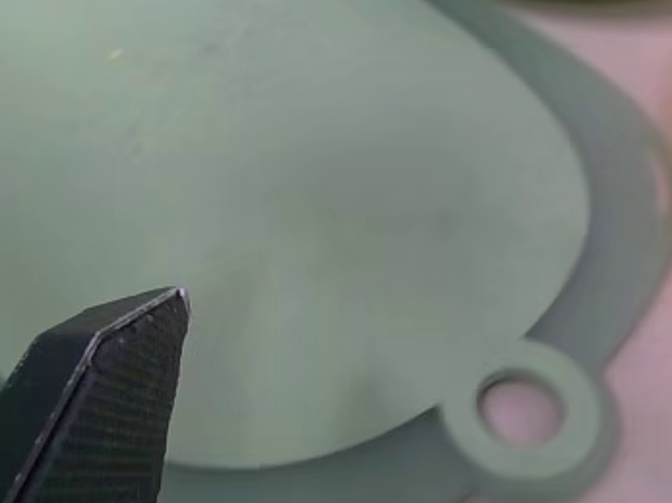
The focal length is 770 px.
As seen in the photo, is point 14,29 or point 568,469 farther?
point 14,29

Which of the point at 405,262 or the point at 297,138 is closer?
the point at 405,262

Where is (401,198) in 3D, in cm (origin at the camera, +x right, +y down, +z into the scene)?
(1.7, -1.4, 20.0)

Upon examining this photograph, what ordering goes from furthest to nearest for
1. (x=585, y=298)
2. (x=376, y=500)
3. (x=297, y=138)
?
(x=297, y=138), (x=585, y=298), (x=376, y=500)

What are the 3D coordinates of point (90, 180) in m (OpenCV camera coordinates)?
(-0.065, -0.019, 0.205)

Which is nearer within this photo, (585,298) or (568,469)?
(568,469)

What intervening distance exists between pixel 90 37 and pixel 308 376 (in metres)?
0.14

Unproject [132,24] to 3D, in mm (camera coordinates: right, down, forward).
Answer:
(-64, -72, 246)

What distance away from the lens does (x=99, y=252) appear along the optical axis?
0.19 metres

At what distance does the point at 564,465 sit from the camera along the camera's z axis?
152mm

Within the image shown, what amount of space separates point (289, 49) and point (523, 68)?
7.2cm

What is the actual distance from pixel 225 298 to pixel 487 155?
82 millimetres

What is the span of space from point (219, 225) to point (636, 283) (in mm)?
105

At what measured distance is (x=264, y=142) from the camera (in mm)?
214

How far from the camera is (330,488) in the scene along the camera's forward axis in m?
0.15

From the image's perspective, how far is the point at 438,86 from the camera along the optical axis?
227 mm

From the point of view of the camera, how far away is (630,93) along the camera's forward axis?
0.749 ft

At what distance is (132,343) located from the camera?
0.273ft

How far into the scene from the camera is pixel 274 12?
0.25 meters

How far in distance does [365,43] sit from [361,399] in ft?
0.40

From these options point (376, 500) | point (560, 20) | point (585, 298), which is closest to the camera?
point (376, 500)

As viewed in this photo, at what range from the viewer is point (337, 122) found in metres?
0.22

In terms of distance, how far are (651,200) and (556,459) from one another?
8.4 centimetres
